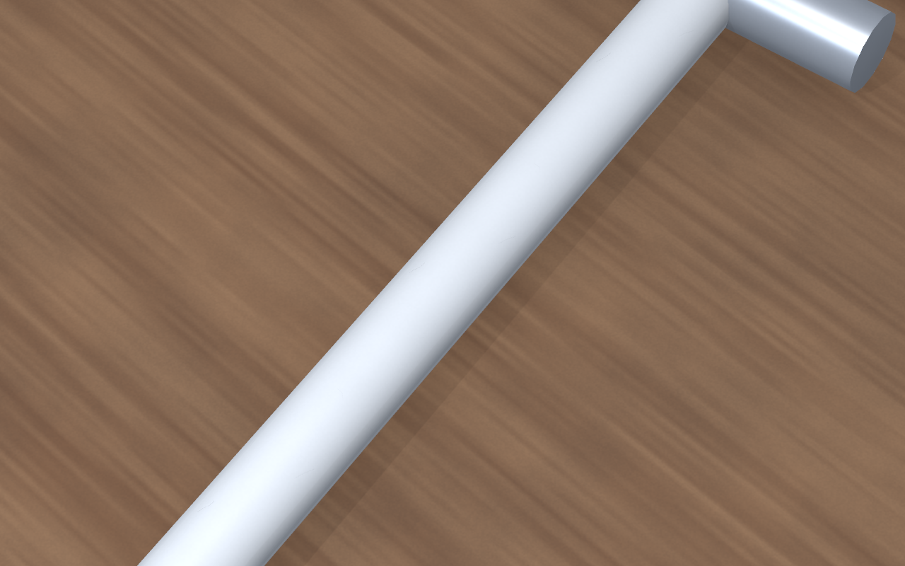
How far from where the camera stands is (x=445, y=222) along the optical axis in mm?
710

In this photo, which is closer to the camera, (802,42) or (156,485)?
(156,485)

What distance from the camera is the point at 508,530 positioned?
675mm

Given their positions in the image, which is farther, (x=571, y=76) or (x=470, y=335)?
(x=571, y=76)

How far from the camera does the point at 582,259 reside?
72.7cm

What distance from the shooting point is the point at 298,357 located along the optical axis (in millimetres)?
709

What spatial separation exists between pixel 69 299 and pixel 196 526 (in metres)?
0.103

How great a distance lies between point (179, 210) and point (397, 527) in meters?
0.126

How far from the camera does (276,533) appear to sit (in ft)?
2.151

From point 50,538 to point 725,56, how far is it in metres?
0.255

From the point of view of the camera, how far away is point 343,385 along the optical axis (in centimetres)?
67.2

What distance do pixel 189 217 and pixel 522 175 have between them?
10.1 cm

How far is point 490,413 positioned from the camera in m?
0.697

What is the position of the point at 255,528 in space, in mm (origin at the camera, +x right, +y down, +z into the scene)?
(-51, 64, 651)

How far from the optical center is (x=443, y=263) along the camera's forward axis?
27.38 inches

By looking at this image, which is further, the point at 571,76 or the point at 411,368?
the point at 571,76

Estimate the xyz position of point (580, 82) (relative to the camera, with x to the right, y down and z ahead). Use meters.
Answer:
(0.038, -0.059, 0.735)

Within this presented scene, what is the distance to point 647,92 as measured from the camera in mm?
738

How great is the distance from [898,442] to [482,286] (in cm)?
12.2

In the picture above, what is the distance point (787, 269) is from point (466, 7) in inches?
5.41

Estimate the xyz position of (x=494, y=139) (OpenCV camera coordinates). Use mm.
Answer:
(13, -43, 754)
